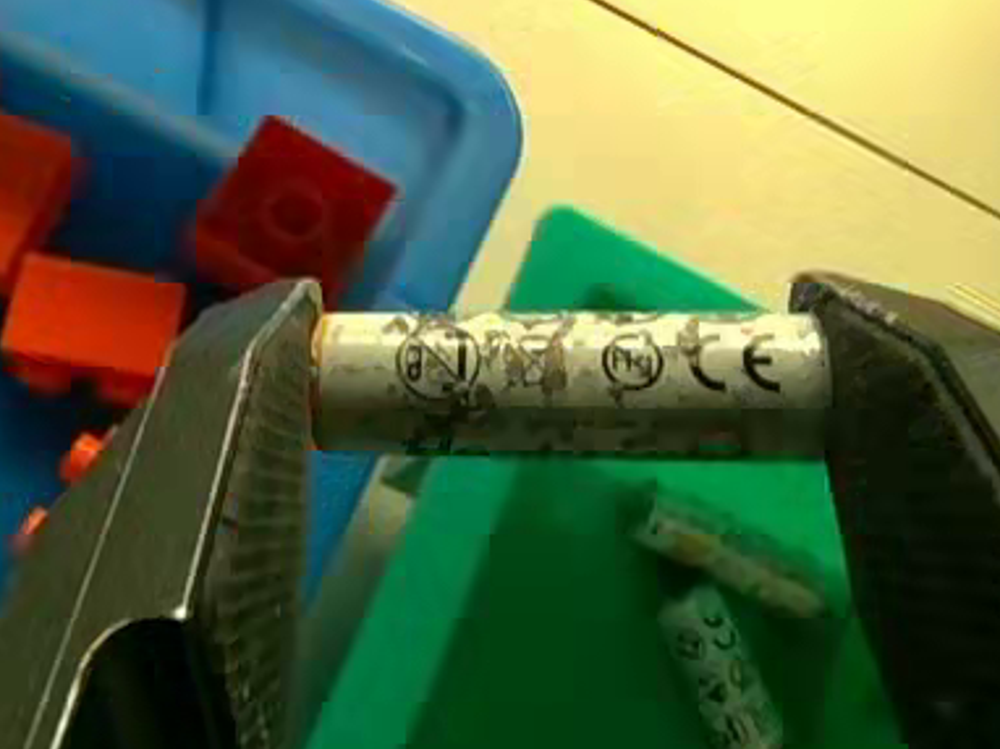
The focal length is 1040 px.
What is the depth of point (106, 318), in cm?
19.7
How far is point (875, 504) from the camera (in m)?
0.08
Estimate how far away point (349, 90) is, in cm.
19.7
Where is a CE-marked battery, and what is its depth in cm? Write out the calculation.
Location: (569, 383)
Opposite edges: (571, 312), (571, 451)
Size in pixels = 451 - 312 = 139 px
True size ~ 1.3 cm
Distance from the camera = focal length * true size / size in pixels = 1040 * 1.3 / 139 = 9.7 cm
